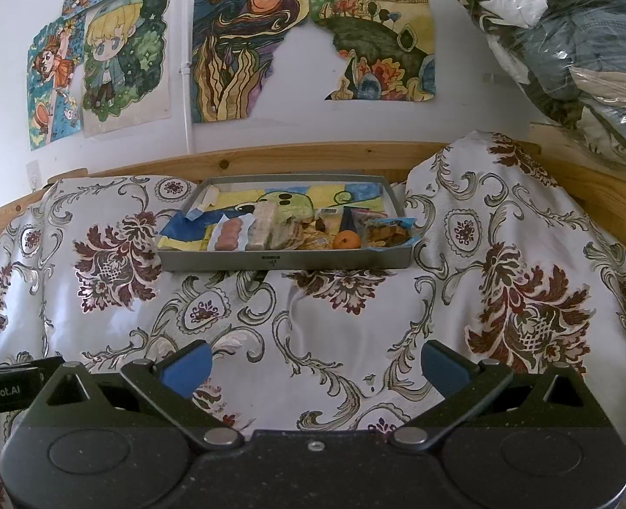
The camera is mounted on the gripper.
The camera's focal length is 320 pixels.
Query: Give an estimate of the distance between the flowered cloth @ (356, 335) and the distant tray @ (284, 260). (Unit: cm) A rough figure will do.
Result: 14 centimetres
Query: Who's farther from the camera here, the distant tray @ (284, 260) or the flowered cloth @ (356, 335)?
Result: The distant tray
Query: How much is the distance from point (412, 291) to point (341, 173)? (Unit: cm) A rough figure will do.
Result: 32 centimetres
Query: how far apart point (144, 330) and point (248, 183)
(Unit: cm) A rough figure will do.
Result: 35 centimetres
